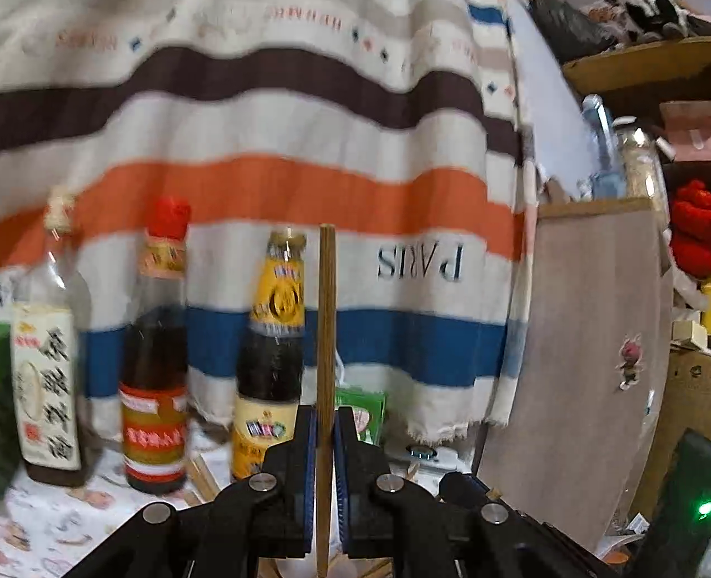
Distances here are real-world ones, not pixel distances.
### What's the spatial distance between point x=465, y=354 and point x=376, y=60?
Approximately 34.7 centimetres.

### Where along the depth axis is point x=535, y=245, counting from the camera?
Approximately 37.1 centimetres.

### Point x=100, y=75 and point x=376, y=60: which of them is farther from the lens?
Point x=376, y=60.

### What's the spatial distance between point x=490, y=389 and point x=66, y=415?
Approximately 43.1 centimetres.

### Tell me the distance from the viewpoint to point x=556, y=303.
Approximately 33.9 centimetres.

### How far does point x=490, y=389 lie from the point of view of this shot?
Approximately 36.9 centimetres.

